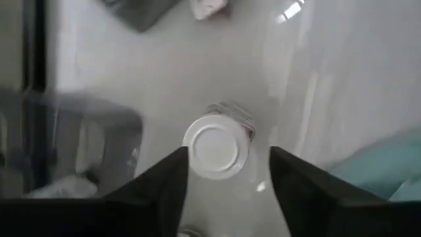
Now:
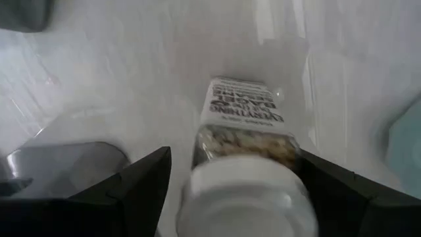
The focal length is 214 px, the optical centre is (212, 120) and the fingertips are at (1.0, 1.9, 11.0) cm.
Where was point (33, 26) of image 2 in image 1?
[140, 27]
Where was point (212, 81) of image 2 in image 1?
[222, 99]
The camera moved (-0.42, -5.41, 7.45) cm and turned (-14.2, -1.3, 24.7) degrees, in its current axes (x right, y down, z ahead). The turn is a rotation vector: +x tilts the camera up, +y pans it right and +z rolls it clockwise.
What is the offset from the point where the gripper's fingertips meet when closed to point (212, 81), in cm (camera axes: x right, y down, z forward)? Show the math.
Same point in image 1: (222, 99)
Lens distortion: small
Without the rotation = (222, 99) rotated by (14.2, 1.3, -24.7) degrees = (205, 41)
Shift in y = 41 - 81 = -40 px
Pixels from centre = 41 - 120 = -79 px
Depth = (focal length * move down - pixels from centre * move ahead) / shift = (214 * (-5.41) - (-79) * 7.45) / (-40) = (-1157.74 - (-588.55)) / (-40) = -569.19 / (-40) = 14.2 cm
Right of the camera = (x - centre x) * depth / focal length = (212 - 212) * 14.2 / 214 = 0.0 cm
Down from the camera = (y - centre y) * depth / focal length = (81 - 120) * 14.2 / 214 = -2.6 cm
From the fingertips = (right, down, depth) - fingertips = (0.0, -2.6, 14.2) - (1.0, 1.9, 11.0) = (-1.0, -4.5, 3.2) cm
Would the fingertips close on that exact spot? no
